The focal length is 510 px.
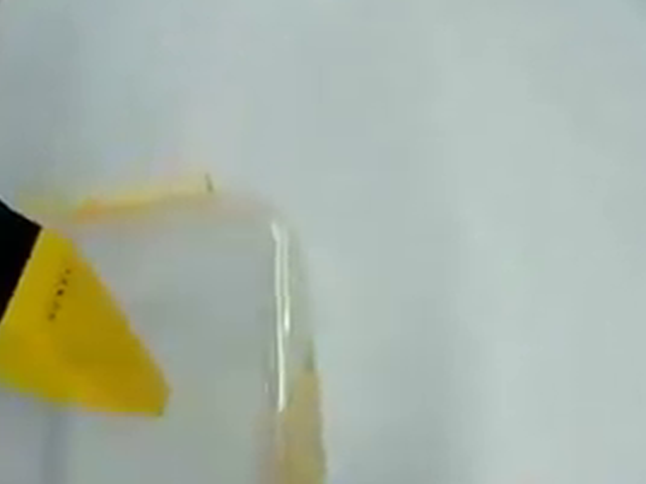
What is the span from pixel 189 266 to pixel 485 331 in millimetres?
130

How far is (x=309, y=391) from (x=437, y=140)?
0.13 m

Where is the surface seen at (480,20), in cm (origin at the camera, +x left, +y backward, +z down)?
(-10.4, -28.1, -13.3)

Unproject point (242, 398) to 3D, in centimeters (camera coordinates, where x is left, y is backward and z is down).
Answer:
(3.0, -19.1, 6.1)

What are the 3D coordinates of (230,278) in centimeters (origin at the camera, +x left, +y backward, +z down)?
(3.9, -21.3, 1.5)

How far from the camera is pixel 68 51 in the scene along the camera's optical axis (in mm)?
290

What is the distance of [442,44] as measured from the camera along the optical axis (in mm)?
271

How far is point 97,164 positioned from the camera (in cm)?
24.5

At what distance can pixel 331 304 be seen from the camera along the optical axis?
8.18 inches

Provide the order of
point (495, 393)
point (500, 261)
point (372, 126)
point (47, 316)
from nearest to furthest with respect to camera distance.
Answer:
point (47, 316), point (495, 393), point (500, 261), point (372, 126)

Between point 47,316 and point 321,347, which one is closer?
point 47,316

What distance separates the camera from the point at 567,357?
0.640 feet

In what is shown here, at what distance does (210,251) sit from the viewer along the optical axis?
0.719 feet

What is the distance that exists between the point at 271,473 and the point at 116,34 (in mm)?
274

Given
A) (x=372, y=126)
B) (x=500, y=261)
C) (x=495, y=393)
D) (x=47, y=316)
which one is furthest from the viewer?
(x=372, y=126)

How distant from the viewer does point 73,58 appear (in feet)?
0.94

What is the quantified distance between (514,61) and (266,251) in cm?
18.1

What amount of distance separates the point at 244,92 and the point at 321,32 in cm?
6.2

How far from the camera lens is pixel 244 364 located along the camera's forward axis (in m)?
0.20

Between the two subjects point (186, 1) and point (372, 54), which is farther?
point (186, 1)

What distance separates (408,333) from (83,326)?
14.0 centimetres

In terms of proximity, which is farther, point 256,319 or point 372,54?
point 372,54

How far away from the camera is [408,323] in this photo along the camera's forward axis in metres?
0.20
